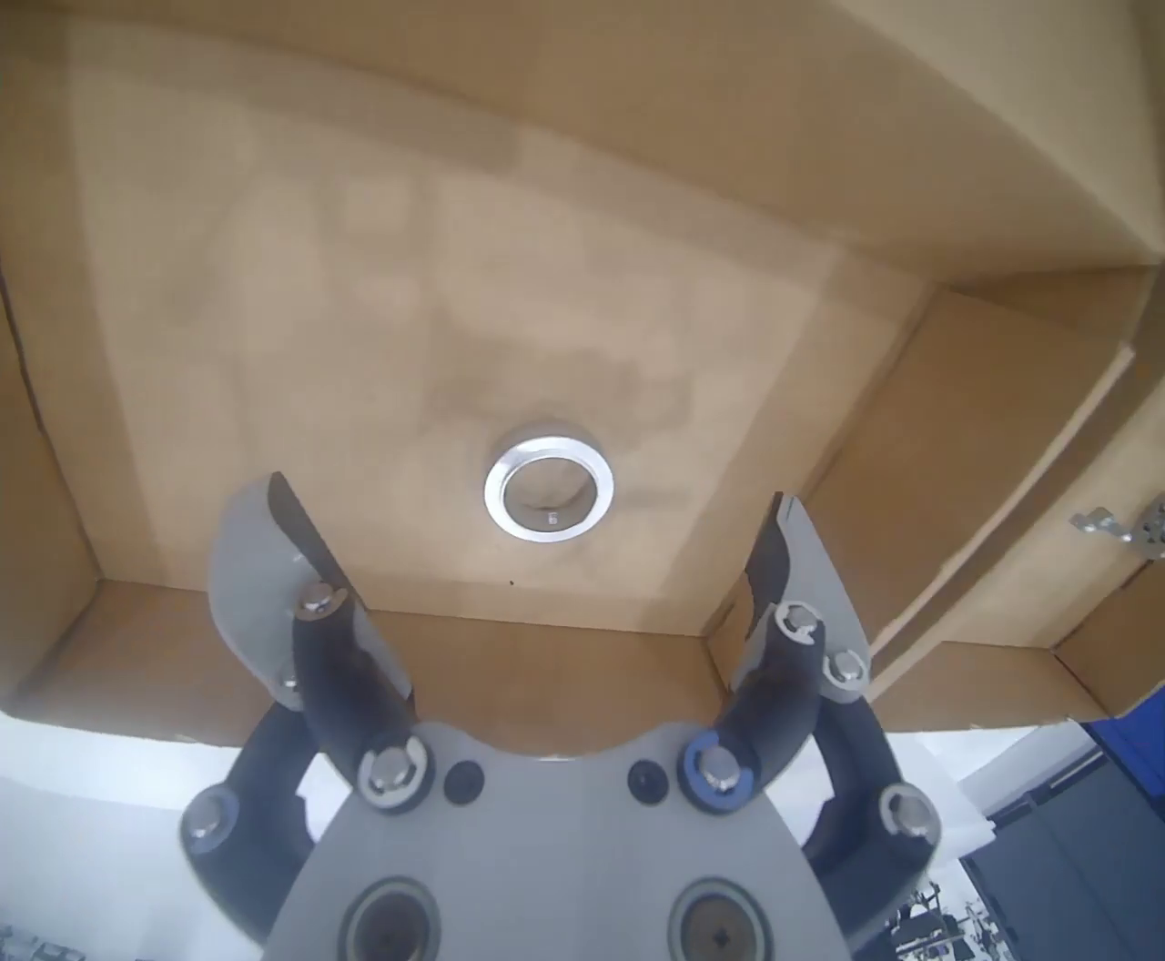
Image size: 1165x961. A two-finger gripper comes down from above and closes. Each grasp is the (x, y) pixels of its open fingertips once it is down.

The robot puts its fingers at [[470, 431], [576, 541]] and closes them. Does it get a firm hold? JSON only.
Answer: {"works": true}

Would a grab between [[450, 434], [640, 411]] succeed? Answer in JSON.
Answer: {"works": false, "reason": "slips"}

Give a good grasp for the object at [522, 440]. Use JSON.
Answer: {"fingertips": [[459, 494], [634, 466]]}

